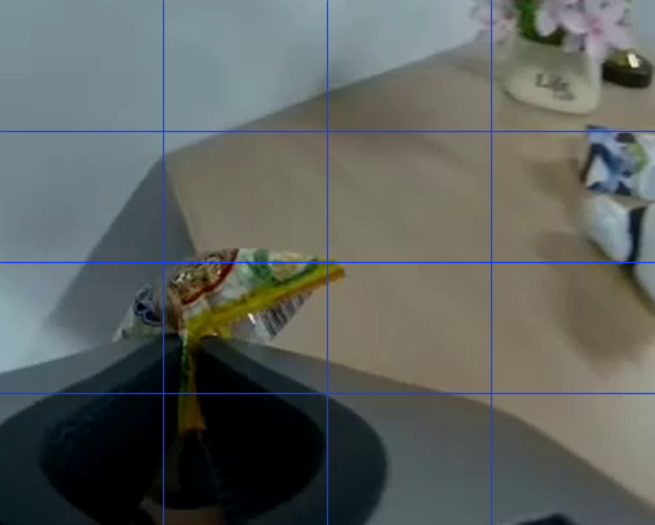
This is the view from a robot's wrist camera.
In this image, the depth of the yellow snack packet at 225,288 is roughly 4.4 inches.
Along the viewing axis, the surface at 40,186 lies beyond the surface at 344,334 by 3.2 inches.
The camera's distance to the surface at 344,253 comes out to 10.4 inches.
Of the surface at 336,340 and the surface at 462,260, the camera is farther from the surface at 462,260.
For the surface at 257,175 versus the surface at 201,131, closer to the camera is the surface at 257,175.
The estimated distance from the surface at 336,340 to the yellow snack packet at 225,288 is 4.8 inches.
